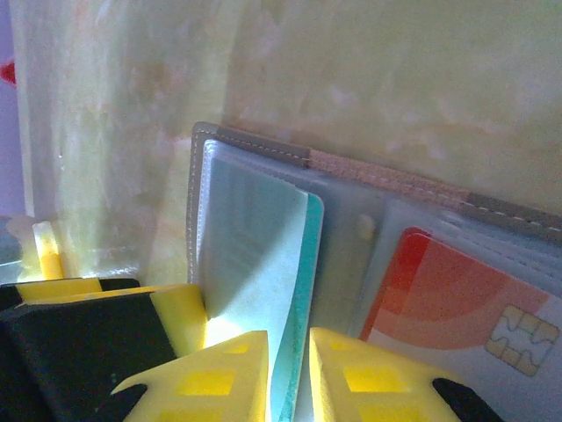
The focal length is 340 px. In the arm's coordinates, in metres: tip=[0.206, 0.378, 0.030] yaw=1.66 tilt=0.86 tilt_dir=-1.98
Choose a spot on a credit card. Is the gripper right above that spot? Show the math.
Credit card: at (299, 265)
Spot straight below the gripper: (326, 328)
Error right in the picture: about -0.003 m
Error up in the picture: about 0.020 m
Picture right, in the arm's axes = (cos(yaw), sin(yaw)) = (cos(1.66), sin(1.66)) = (-0.089, 0.996)
Picture up, in the arm's axes = (-sin(yaw), cos(yaw)) = (-0.996, -0.089)
Move = error right * picture right + error up * picture up = -0.003 * (-0.089, 0.996) + 0.020 * (-0.996, -0.089) = (-0.020, -0.005) m
New position = tip + move = (0.206, 0.378) + (-0.020, -0.005) = (0.186, 0.373) m
Distance to move = sqrt((-0.020)^2 + (-0.005)^2) = 0.021 m
Lined up (within 0.02 m)? 0.021 >= 0.02, so no
